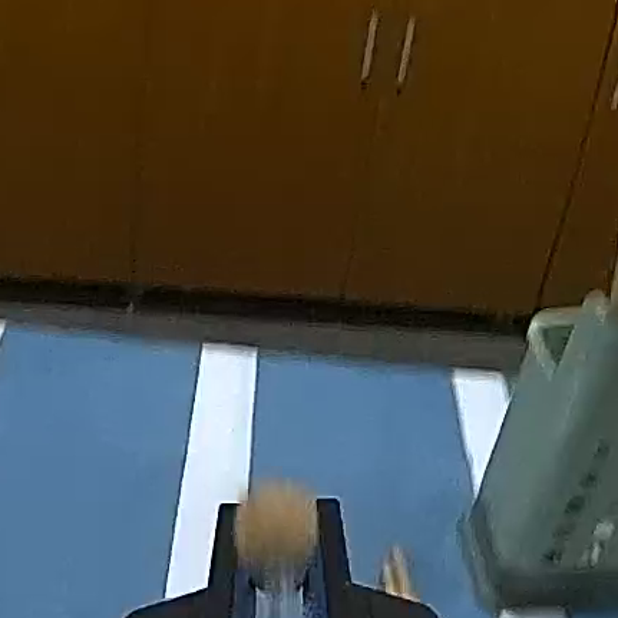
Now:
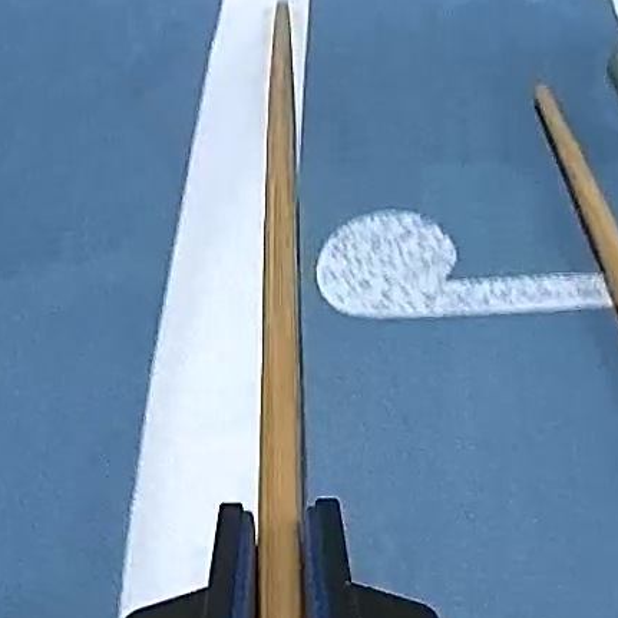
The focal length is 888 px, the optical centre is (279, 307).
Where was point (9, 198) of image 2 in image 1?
[42, 595]
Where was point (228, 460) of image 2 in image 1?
out of view
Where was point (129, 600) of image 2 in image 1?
out of view
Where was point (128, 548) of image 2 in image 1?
out of view
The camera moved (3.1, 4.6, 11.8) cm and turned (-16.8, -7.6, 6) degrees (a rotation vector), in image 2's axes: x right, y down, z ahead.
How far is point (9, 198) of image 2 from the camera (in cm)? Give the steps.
In image 1: (42, 595)
Lens distortion: too large to triangulate
Depth by eye ≈ 21.9 cm
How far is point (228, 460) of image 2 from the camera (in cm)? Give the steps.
In image 1: out of view, so can't triangulate
Depth by eye ≈ 16.7 cm
